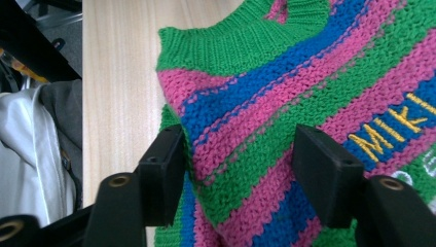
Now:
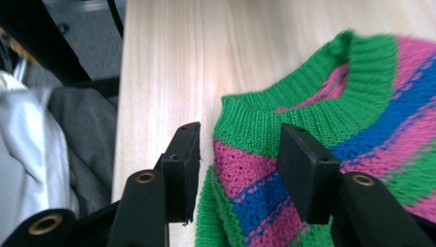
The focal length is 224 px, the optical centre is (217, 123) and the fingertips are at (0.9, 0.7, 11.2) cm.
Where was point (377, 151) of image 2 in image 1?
[313, 60]
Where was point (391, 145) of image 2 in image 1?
[326, 54]
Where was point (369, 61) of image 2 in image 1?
out of view
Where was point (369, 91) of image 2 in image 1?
[310, 12]
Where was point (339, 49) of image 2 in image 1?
out of view
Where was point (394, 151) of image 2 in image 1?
[329, 59]
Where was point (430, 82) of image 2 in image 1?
out of view
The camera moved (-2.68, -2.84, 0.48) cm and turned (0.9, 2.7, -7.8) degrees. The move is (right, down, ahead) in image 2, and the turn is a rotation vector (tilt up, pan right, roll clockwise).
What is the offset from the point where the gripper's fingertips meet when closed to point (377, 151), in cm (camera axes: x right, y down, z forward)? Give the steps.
In image 1: (313, 60)
Lens distortion: small
Corrected for the turn = (313, 60) rotated by (-0.9, -2.7, 7.8) degrees = (308, 78)
Shift in y = 78 - 151 = -73 px
Pixels from centre = 78 - 123 = -45 px
Depth = (focal length * move down - pixels from centre * move ahead) / shift = (224 * (-2.84) - (-45) * 0.48) / (-73) = (-636.16 - (-21.6)) / (-73) = -614.56 / (-73) = 8.4 cm
Right of the camera = (x - centre x) * depth / focal length = (377 - 217) * 8.4 / 224 = 6.0 cm
Down from the camera = (y - centre y) * depth / focal length = (151 - 123) * 8.4 / 224 = 1.1 cm
From the fingertips = (right, down, depth) - fingertips = (6.0, 1.1, 8.4) - (0.9, 0.7, 11.2) = (5.1, 0.4, -2.8) cm
Between the fingers? no
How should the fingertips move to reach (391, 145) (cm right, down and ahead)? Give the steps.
In image 1: (326, 54)
Lens distortion: small
Corrected for the turn = (326, 54) rotated by (-0.9, -2.7, 7.8) degrees = (321, 74)
Shift in y = 74 - 145 = -71 px
Pixels from centre = 74 - 123 = -49 px
Depth = (focal length * move down - pixels from centre * move ahead) / shift = (224 * (-2.84) - (-49) * 0.48) / (-71) = (-636.16 - (-23.52)) / (-71) = -612.64 / (-71) = 8.6 cm
Right of the camera = (x - centre x) * depth / focal length = (391 - 217) * 8.6 / 224 = 6.7 cm
Down from the camera = (y - centre y) * depth / focal length = (145 - 123) * 8.6 / 224 = 0.8 cm
From the fingertips = (right, down, depth) - fingertips = (6.7, 0.8, 8.6) - (0.9, 0.7, 11.2) = (5.8, 0.1, -2.6) cm
Between the fingers? no
